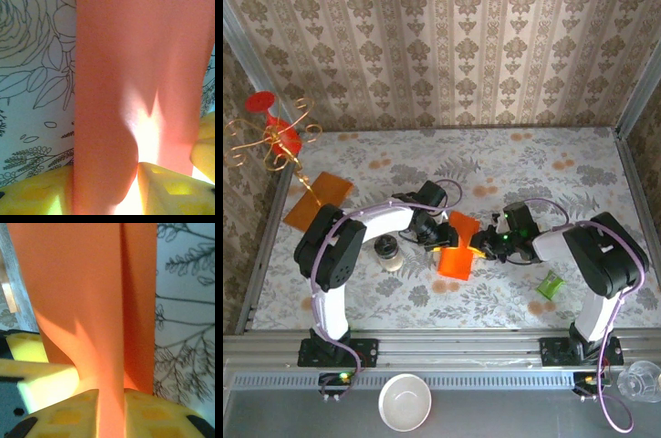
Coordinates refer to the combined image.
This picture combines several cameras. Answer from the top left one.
> which one is more distant point (46,42) or point (209,124)
(A) point (209,124) (B) point (46,42)
(A)
> How far apart are the paper at (138,67) and point (90,134) in real space, point to point?
(A) 4 cm (B) 2 cm (C) 7 cm
(A)
> Next, the distance between point (41,108) and point (84,31).
(A) 8 cm (B) 4 cm (C) 17 cm
(B)
> If you measured straight from point (170,174) to point (180,66) with a ruler, what would you get?
(A) 5 cm (B) 8 cm
(A)
> Depth to the paper at (138,67), please.
(A) 4 cm (B) 8 cm
(B)
> How far off is point (84,31) from whoever took this picture?
(A) 4 cm (B) 7 cm
(B)
